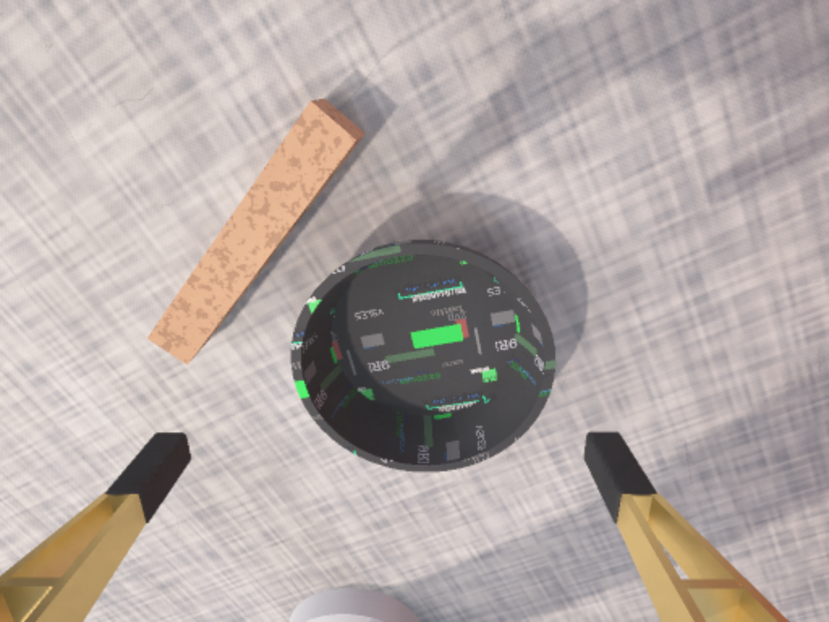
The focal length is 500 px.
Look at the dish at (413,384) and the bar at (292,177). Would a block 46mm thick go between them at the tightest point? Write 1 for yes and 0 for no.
0
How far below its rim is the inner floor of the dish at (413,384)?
Around 27mm
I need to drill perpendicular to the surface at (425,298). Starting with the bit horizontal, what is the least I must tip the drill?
Around 90°
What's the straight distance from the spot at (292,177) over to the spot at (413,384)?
Around 113mm
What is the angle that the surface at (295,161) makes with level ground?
Around 0°
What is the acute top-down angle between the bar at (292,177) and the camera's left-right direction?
Around 50°
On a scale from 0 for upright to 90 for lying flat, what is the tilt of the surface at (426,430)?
Around 20°
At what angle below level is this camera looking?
Around 65°
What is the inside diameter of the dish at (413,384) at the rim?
Around 102mm
